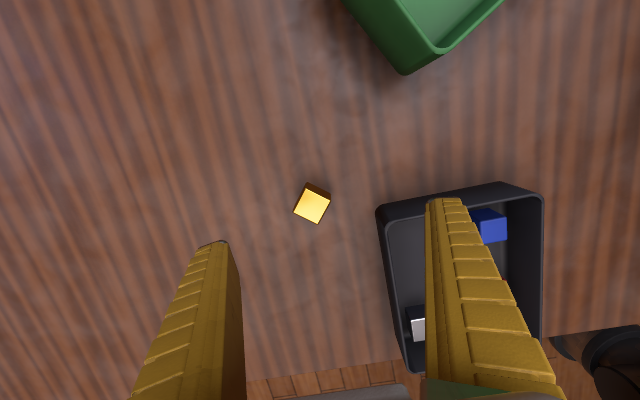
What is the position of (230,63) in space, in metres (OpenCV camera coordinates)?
(-0.079, -0.121, 0.233)

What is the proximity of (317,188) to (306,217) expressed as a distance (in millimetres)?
31

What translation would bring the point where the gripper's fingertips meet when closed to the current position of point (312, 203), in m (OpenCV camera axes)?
(-0.012, -0.022, 0.074)

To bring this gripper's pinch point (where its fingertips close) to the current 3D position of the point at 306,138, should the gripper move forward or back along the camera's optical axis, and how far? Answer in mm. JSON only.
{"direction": "forward", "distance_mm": 83}

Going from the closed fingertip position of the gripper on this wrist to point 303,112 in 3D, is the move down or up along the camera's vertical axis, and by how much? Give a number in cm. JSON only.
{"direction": "up", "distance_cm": 10.6}

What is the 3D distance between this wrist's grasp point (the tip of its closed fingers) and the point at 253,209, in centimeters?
12.9

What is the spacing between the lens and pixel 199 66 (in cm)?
23.4

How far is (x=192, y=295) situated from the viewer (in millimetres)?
106

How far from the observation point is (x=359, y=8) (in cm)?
19.4

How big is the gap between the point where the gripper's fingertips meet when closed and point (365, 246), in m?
0.124

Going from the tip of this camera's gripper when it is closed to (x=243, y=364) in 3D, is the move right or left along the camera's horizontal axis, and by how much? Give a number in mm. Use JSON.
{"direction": "left", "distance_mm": 34}

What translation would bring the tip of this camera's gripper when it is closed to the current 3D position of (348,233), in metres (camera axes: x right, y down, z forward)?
(0.025, 0.010, 0.110)

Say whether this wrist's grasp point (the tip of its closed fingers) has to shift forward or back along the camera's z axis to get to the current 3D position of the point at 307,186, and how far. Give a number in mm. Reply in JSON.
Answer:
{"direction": "forward", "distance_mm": 76}

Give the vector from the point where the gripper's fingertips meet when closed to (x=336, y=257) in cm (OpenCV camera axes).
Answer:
(1.3, 3.7, 11.8)

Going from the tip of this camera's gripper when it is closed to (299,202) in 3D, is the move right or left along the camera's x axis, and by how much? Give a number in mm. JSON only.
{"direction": "left", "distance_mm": 24}

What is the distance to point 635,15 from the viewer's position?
21.6cm

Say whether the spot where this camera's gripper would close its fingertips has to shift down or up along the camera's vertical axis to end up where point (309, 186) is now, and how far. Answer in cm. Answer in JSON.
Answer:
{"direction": "up", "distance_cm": 3.8}

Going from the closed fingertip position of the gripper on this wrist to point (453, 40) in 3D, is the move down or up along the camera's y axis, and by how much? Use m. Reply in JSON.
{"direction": "up", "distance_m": 0.122}

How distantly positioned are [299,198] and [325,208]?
2.6 centimetres
